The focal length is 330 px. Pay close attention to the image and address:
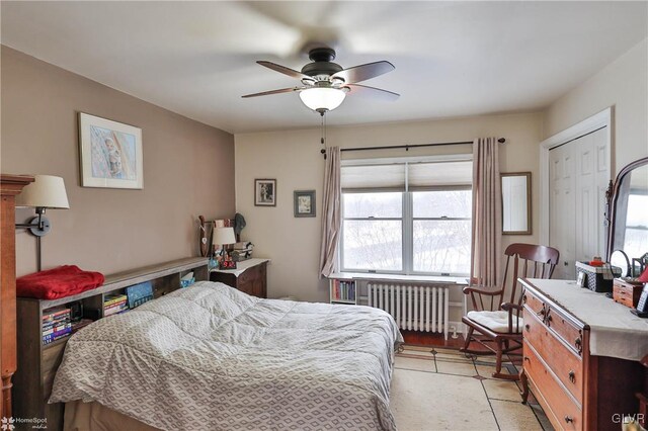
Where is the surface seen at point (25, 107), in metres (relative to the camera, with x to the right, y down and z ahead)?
(-1.95, -0.70, 2.13)

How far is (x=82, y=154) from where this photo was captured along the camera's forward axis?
2477mm

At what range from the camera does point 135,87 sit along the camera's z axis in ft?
9.09

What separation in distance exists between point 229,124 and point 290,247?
1.77 m

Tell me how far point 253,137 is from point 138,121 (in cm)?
172

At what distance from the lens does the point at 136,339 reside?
80.4 inches

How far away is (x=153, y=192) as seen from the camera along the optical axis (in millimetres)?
3201

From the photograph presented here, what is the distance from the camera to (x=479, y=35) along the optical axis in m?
1.99

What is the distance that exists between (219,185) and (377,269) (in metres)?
2.33

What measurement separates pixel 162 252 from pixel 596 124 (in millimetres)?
4027

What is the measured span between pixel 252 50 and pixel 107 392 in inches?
90.3

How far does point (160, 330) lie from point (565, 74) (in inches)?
140

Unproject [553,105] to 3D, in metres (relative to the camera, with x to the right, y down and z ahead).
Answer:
(2.34, -1.12, 3.33)

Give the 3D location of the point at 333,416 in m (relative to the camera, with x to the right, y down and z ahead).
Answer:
(0.05, 1.02, 1.65)

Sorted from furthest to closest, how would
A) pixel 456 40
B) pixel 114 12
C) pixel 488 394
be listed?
pixel 488 394 > pixel 456 40 > pixel 114 12

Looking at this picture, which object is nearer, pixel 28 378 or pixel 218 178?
pixel 28 378

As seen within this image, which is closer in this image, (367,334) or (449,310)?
(367,334)

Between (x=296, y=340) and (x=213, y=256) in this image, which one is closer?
(x=296, y=340)

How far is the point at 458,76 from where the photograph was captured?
2607 millimetres

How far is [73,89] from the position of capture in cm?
243

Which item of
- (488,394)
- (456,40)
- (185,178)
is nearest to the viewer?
(456,40)

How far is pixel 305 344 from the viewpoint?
2.21 m

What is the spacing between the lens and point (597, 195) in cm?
261
